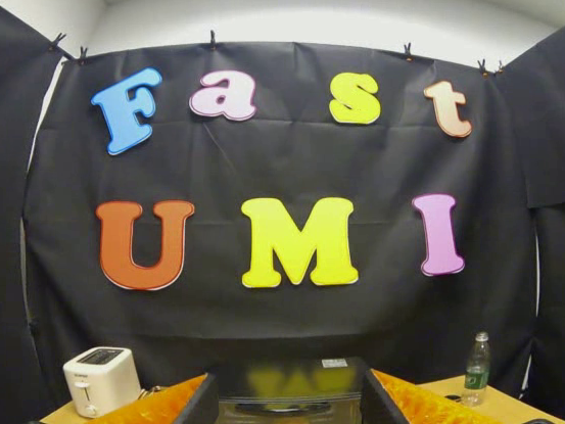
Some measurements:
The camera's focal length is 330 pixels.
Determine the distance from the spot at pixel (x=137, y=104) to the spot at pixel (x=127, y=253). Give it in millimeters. 565 mm
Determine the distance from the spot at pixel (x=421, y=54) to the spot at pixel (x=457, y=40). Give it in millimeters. 276 mm
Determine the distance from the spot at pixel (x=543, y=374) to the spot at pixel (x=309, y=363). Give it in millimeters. 880 mm
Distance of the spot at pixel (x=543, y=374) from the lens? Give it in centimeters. 69.3 cm
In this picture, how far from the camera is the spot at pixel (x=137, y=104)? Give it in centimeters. 98.0 cm
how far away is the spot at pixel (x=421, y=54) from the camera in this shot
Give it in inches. 45.4 in
